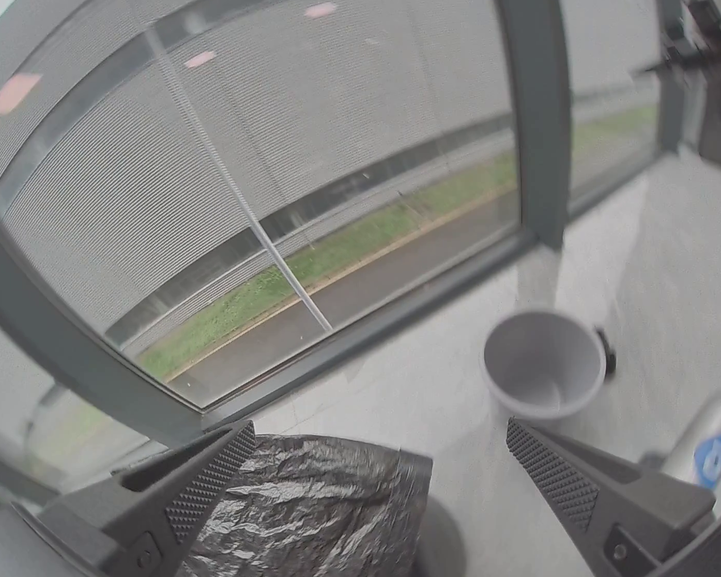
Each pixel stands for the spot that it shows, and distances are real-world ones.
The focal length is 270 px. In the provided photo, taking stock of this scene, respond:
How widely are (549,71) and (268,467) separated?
935 mm

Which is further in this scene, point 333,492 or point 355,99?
point 355,99

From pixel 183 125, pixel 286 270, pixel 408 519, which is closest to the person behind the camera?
pixel 408 519

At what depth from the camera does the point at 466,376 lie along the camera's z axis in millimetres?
647

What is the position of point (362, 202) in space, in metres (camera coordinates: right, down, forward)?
(0.003, -0.216, 0.662)

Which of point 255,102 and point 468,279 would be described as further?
point 468,279

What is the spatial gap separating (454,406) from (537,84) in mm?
890

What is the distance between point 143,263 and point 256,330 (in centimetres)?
33.9

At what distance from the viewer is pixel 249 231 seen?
1.935ft

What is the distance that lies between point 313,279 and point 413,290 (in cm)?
32.7

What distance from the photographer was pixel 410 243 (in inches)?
30.74

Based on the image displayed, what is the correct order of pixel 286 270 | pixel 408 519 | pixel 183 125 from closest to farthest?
pixel 408 519 → pixel 183 125 → pixel 286 270

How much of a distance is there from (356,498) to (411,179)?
69.2cm

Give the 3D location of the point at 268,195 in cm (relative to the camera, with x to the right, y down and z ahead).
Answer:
(-20.6, -20.6, 56.7)

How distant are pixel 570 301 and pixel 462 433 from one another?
1.673 ft

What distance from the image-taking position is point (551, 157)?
63.2 cm

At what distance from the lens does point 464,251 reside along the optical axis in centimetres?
88.0

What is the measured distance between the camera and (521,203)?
33.63 inches

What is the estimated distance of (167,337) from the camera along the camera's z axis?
0.622 meters

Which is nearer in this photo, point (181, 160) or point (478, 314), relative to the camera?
point (181, 160)

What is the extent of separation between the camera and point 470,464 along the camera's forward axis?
0.502 meters

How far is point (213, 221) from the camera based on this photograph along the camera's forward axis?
54.5cm

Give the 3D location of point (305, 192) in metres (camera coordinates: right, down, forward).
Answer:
(-0.127, -0.220, 0.596)
